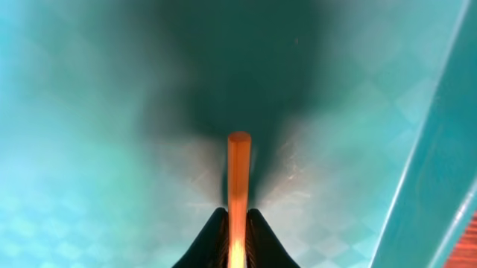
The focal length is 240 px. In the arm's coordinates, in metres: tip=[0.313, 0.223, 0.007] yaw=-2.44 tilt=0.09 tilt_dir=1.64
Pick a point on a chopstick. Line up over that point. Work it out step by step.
Chopstick: pixel (238, 171)
Spot straight below the gripper: (235, 221)
Error right in the picture ≈ 0.001 m
Error up in the picture ≈ 0.024 m
Picture right, in the arm's axes = (cos(yaw), sin(yaw)) = (cos(-2.44), sin(-2.44)) = (-0.764, -0.645)
Picture up, in the arm's axes = (-sin(yaw), cos(yaw)) = (0.645, -0.764)
Move = error right × picture right + error up × picture up = 0.001 × (-0.764, -0.645) + 0.024 × (0.645, -0.764) = (0.015, -0.019) m
Goal = tip + move = (0.313, 0.223) + (0.015, -0.019) = (0.328, 0.204) m
Length of the move = √(0.015² + (-0.019)²) = 0.024 m
Already lined up (within 0.02 m)? 0.024 ≥ 0.02, so no
